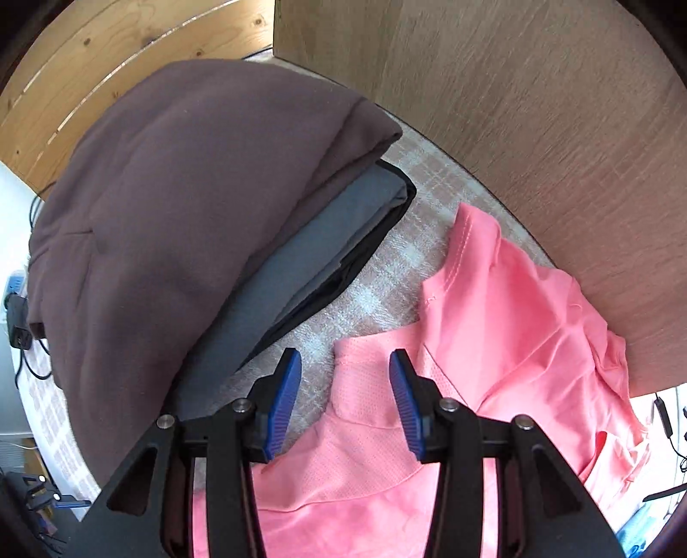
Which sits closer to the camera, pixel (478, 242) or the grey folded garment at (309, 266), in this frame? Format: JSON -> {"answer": "grey folded garment at (309, 266)"}
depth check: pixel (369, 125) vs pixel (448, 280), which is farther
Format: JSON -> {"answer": "pixel (448, 280)"}
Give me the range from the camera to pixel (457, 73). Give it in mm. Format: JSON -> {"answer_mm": 124}
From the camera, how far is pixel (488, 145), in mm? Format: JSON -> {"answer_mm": 148}
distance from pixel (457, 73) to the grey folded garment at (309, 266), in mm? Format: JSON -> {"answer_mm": 164}
